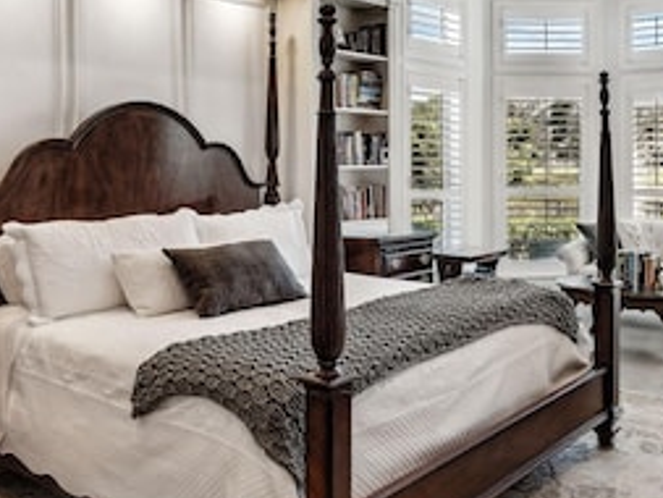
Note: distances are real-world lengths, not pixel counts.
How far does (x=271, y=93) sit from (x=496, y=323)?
2.28 meters

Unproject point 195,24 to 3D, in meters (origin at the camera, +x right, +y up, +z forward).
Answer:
(-0.77, 1.29, 4.49)

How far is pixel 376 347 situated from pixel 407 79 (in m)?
3.49

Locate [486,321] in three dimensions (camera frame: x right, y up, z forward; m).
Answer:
(0.60, -0.27, 3.09)

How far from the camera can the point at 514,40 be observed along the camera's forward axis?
679 cm

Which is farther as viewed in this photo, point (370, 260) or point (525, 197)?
point (525, 197)

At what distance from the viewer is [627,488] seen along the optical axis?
10.7ft

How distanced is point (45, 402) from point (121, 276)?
631mm

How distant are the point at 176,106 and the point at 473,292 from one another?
1.99 meters

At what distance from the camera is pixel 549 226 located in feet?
22.6

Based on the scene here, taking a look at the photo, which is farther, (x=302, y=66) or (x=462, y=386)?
(x=302, y=66)

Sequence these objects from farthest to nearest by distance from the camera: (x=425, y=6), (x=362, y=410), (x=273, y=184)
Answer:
(x=425, y=6) > (x=273, y=184) > (x=362, y=410)

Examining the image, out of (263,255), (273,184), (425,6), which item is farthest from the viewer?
(425,6)

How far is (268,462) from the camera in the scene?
7.34ft

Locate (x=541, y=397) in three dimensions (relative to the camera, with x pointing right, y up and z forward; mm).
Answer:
(860, -593, 3290)

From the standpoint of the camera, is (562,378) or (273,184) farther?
(273,184)

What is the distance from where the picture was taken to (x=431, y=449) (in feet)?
8.77

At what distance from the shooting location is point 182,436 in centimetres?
246

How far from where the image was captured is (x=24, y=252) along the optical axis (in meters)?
3.39

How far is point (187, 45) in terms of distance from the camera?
4.44m

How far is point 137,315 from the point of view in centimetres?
336

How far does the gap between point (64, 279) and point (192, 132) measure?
132cm

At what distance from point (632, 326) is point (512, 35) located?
2.66 metres
